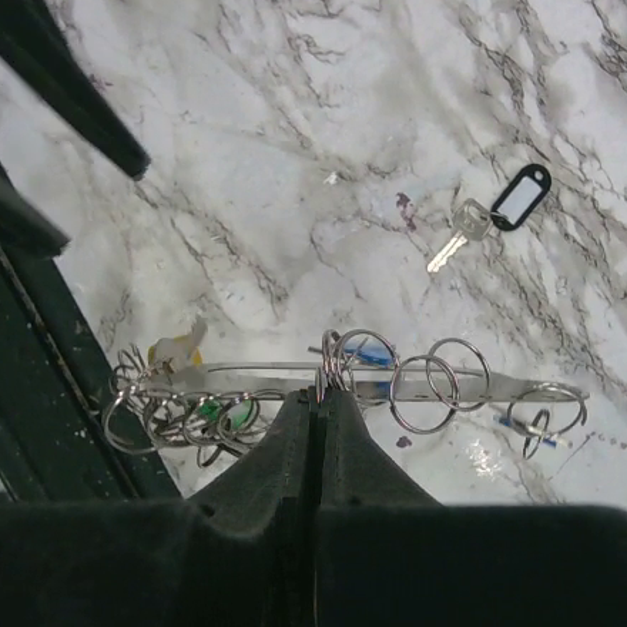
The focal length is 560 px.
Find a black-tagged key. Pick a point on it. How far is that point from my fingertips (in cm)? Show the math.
Where the fingertips would meet: pixel (327, 401), depth: about 14.9 cm
Black-tagged key: pixel (530, 187), depth: about 35.0 cm
Forward = object depth - fingertip depth = 35.0 - 14.9 = 20.1 cm
Right of the fingertips: about 12.0 cm
Down from the fingertips: about -10.8 cm
Distance = sqrt(forward^2 + right^2 + down^2) = sqrt(20.1^2 + 12.0^2 + (-10.8)^2) = 25.8 cm
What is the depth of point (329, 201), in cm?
34.8
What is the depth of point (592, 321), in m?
0.358
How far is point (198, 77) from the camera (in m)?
0.341
